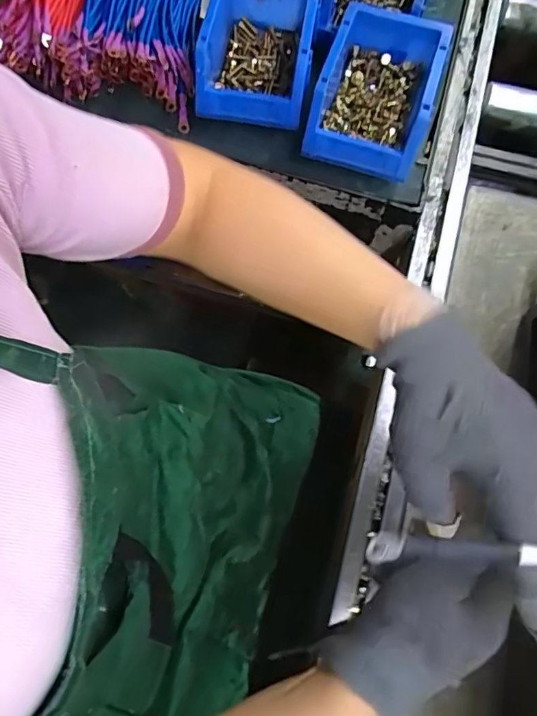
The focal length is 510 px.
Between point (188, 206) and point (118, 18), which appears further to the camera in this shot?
point (118, 18)

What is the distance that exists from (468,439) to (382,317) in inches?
3.12

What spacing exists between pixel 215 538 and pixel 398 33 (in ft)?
1.780

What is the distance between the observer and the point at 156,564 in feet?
1.563

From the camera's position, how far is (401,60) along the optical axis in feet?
1.626

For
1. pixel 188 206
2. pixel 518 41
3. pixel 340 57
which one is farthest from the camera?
pixel 518 41

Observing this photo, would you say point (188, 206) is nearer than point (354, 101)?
Yes

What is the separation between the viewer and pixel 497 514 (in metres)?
0.262

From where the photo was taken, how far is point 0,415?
0.229 m

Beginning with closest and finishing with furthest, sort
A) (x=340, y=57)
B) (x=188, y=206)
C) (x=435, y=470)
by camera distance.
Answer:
1. (x=435, y=470)
2. (x=188, y=206)
3. (x=340, y=57)

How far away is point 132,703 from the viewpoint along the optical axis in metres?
0.486

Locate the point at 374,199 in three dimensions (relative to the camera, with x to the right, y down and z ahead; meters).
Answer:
(0.106, -0.159, 0.492)

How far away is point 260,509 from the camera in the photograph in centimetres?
55.0

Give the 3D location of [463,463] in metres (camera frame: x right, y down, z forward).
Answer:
(0.097, 0.052, 0.260)

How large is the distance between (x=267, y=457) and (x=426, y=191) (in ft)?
1.049

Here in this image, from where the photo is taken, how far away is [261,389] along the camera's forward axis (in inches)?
23.94

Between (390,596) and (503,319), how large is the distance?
11.87 inches

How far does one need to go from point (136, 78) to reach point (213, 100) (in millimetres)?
95

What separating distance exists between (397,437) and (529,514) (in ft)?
0.231

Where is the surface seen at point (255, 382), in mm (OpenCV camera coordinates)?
(-15, 27, 620)

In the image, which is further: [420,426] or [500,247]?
[500,247]

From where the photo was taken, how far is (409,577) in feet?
1.007

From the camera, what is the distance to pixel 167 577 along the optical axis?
476mm
